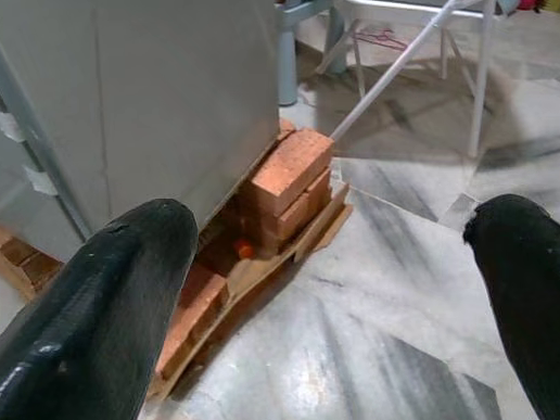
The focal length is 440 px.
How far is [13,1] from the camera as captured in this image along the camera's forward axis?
35.7cm

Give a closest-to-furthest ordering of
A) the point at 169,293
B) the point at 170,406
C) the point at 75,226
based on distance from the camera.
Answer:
1. the point at 169,293
2. the point at 75,226
3. the point at 170,406

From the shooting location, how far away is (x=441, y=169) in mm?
1157

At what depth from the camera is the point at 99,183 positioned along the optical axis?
1.689 ft

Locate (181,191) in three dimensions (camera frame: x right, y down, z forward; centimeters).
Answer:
(-14.6, -2.8, 66.4)

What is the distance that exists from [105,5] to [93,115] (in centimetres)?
11.0

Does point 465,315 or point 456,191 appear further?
point 456,191

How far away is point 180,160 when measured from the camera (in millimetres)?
633

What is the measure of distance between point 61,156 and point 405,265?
2.393 ft

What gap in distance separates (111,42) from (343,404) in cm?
67.7

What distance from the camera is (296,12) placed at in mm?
1172

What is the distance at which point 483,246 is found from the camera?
95 millimetres

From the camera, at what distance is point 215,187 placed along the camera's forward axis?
2.475ft

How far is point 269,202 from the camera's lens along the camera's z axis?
0.86 metres

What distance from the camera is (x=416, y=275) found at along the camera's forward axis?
0.94 meters

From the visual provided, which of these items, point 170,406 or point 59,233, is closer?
point 59,233

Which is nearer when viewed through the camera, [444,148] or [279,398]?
[279,398]

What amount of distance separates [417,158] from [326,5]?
503 millimetres

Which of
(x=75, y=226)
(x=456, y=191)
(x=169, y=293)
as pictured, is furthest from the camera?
(x=456, y=191)

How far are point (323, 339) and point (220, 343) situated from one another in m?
0.20

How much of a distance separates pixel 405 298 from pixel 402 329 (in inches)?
2.67

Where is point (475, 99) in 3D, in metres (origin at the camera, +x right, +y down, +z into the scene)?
(0.479, -0.271, 1.048)

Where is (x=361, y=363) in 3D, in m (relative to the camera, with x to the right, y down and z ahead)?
(0.154, 0.287, 0.831)
